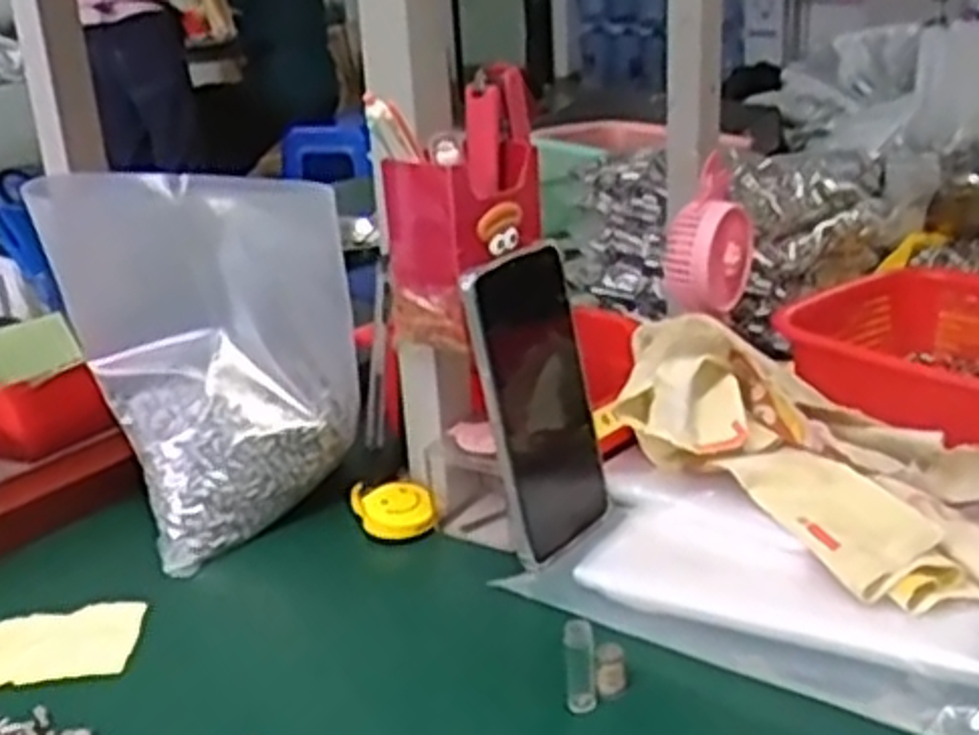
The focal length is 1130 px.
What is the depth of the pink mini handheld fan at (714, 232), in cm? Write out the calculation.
Endpoints: (718, 148), (695, 311)
True size ≈ 11.3 cm
Size in the image = √((718 - 695)² + (311 - 148)²) = 165 px
Distance = focal length · true size / size in the image = 1130 · 11.3 / 165 = 77.4 cm
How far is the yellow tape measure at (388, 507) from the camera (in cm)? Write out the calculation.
Endpoints: (351, 509), (436, 509)
True size ≈ 4.9 cm
Size in the image = 436 - 351 = 85 px
Distance = focal length · true size / size in the image = 1130 · 4.9 / 85 = 65.1 cm
